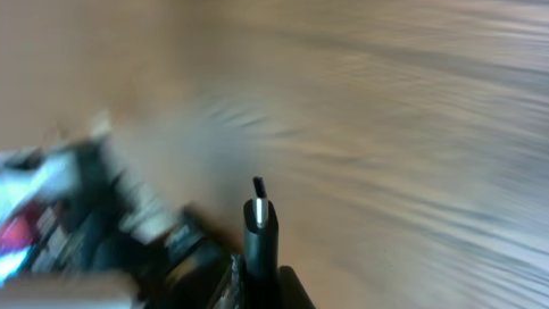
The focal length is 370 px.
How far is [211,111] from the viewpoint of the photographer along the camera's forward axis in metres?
0.46

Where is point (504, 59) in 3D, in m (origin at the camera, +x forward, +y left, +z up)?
(0.200, -0.125, 0.052)

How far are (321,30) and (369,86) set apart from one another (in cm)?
6.2

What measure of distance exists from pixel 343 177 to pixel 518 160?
13.5 cm

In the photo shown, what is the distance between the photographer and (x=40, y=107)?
749 mm

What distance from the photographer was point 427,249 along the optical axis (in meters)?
0.27

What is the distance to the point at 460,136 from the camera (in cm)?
23.0

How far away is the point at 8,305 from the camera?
31.0 centimetres

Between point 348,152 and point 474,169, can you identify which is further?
point 348,152

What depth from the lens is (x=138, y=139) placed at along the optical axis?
699 millimetres

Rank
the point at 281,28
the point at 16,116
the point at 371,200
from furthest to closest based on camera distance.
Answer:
the point at 16,116 > the point at 281,28 > the point at 371,200

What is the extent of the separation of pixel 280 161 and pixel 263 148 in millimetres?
28

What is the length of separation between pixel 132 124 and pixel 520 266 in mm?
643

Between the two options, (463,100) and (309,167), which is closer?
(463,100)

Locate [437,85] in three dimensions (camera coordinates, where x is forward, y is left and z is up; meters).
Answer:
(0.232, -0.103, 0.044)

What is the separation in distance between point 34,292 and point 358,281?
0.29 m

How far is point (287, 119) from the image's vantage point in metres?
0.35

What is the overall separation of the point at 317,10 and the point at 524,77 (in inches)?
6.03

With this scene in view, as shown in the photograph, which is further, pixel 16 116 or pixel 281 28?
pixel 16 116

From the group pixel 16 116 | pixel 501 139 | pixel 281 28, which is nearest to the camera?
pixel 501 139

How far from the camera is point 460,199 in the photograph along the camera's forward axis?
24.2cm

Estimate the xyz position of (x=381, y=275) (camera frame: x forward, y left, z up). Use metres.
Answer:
(0.316, -0.091, -0.103)

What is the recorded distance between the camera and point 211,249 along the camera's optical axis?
1.632 ft
